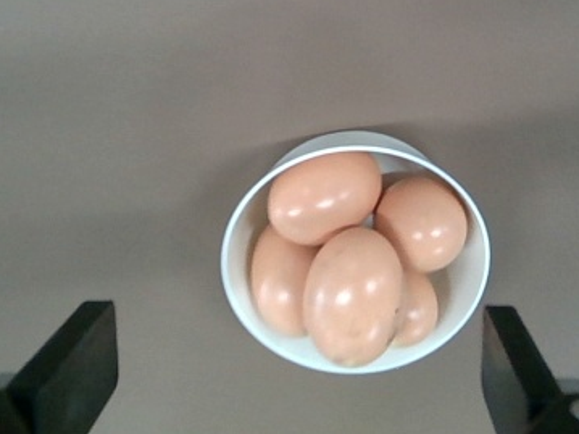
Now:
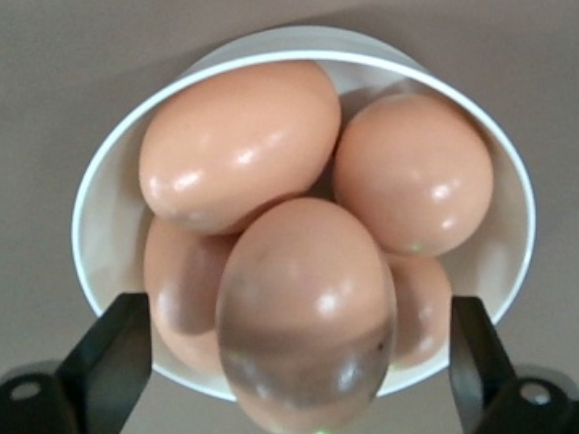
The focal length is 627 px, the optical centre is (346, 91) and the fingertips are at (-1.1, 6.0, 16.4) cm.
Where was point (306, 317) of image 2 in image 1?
[357, 293]
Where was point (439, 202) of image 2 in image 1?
[434, 238]
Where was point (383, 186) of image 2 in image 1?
[403, 226]
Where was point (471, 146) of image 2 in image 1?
[455, 208]
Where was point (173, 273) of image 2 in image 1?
[275, 267]
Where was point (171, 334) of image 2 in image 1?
[267, 307]
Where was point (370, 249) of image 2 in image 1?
[395, 259]
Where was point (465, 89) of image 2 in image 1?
[454, 175]
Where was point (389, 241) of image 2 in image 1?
[404, 258]
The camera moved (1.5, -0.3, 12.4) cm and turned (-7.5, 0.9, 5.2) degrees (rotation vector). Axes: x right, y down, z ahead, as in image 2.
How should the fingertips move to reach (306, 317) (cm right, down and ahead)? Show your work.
In image 1: (357, 293)
Lens distortion: small
With the camera's turn undone = (357, 293) rotated by (7.5, -0.9, -5.2) degrees = (361, 204)
Disparity in y = 204 - 317 = -113 px
Pixels from centre = 204 - 91 = 113 px
Depth = (focal length * move down - pixels from centre * move ahead) / disparity = (627 * (-0.3) - 113 * 12.4) / (-113) = (-188.1 - 1401.2) / (-113) = -1589.3 / (-113) = 14.1 cm
Right of the camera = (x - centre x) * depth / focal length = (306 - 346) * 14.1 / 627 = -0.9 cm
Down from the camera = (y - centre y) * depth / focal length = (317 - 91) * 14.1 / 627 = 5.1 cm
Offset = (right, down, depth) - fingertips = (-0.9, 5.1, 14.1) - (-1.1, 6.0, 16.4) = (0.2, -0.9, -2.3) cm
If I closed now, would that point be between the fingertips? maybe
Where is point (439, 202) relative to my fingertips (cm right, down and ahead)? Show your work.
In image 1: (434, 238)
Lens distortion: small
With the camera's turn undone = (434, 238) rotated by (7.5, -0.9, -5.2) degrees = (431, 146)
Disparity in y = 146 - 202 = -56 px
Pixels from centre = 146 - 91 = 55 px
Depth = (focal length * move down - pixels from centre * move ahead) / disparity = (627 * (-0.3) - 55 * 12.4) / (-56) = (-188.1 - 682) / (-56) = -870.1 / (-56) = 15.5 cm
Right of the camera = (x - centre x) * depth / focal length = (439 - 346) * 15.5 / 627 = 2.3 cm
Down from the camera = (y - centre y) * depth / focal length = (202 - 91) * 15.5 / 627 = 2.7 cm
Offset = (right, down, depth) - fingertips = (2.3, 2.7, 15.5) - (-1.1, 6.0, 16.4) = (3.4, -3.3, -0.9) cm
If I closed now, would that point be between the fingertips? no
